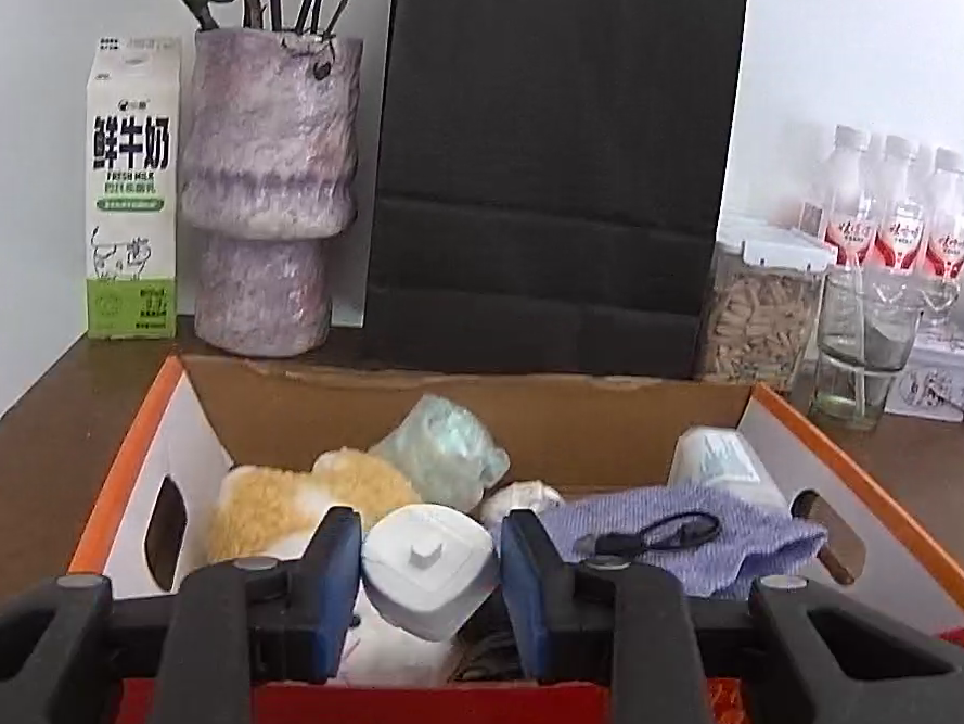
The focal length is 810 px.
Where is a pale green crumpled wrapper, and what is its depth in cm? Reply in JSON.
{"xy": [447, 451], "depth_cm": 37.9}
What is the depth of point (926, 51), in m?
0.64
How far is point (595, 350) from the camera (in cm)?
60.7
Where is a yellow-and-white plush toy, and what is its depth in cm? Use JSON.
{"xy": [268, 505], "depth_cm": 30.8}
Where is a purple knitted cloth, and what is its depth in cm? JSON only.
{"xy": [757, 544], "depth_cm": 26.8}
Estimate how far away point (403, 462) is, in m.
0.38
